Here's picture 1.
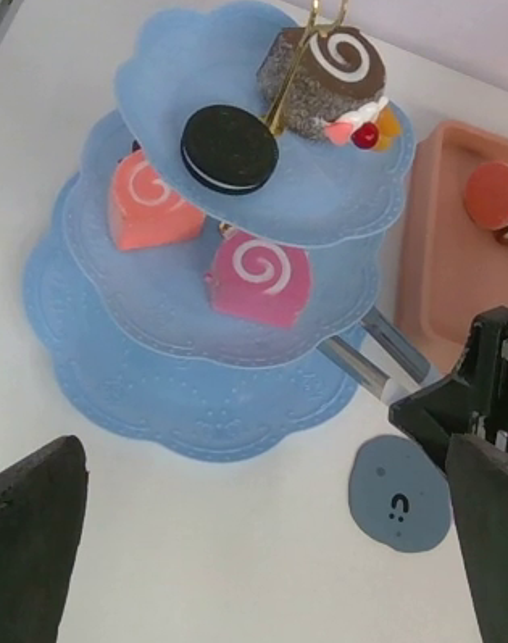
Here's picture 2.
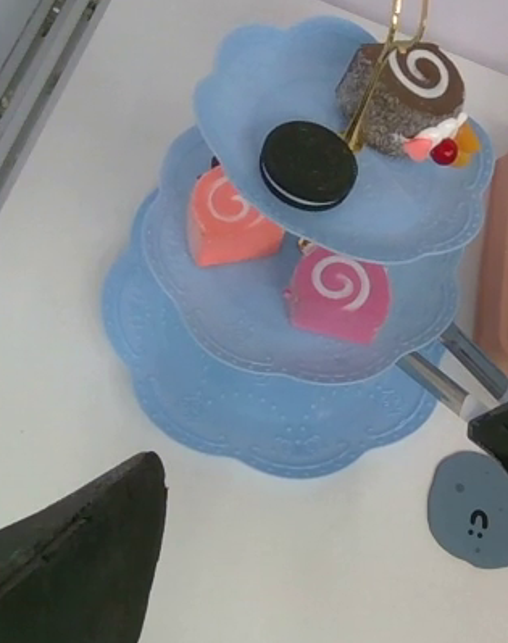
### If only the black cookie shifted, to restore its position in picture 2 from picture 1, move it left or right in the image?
Right.

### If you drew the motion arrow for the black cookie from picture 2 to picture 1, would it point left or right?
Left.

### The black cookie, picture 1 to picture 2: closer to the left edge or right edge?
Right edge.

